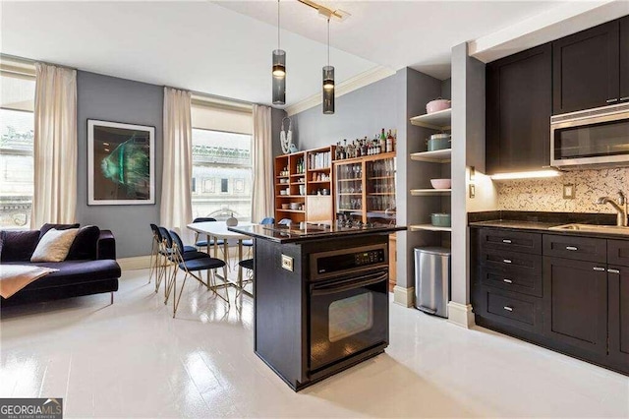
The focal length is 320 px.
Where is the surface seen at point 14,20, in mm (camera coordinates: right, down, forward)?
(-3182, -2005, 3373)

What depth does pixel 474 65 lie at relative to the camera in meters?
3.04

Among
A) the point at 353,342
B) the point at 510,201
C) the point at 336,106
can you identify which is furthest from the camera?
the point at 336,106

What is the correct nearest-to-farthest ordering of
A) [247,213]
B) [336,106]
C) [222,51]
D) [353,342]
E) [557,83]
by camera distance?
1. [353,342]
2. [557,83]
3. [222,51]
4. [336,106]
5. [247,213]

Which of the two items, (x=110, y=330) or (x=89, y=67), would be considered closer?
(x=110, y=330)

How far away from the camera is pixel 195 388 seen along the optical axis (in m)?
2.00

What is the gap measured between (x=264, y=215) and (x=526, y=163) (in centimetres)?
457

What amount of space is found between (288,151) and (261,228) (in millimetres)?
4066

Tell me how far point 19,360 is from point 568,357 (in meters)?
4.06

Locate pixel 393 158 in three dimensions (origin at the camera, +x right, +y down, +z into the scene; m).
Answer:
(1.01, -0.64, 4.05)

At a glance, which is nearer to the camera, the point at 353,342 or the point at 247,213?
the point at 353,342

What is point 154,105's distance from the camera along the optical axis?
17.3ft

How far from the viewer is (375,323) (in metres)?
2.33

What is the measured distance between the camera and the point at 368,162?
14.3ft

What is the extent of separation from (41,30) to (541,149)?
17.5 feet

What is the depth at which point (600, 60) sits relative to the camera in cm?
246

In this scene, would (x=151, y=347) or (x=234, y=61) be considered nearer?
(x=151, y=347)

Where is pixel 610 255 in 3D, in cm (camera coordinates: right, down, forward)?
(203, 31, 218)

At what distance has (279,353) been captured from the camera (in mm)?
2102

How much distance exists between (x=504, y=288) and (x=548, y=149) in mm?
1265

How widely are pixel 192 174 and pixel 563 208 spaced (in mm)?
5309

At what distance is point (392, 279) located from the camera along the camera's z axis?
4008 millimetres

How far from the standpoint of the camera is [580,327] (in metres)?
2.32
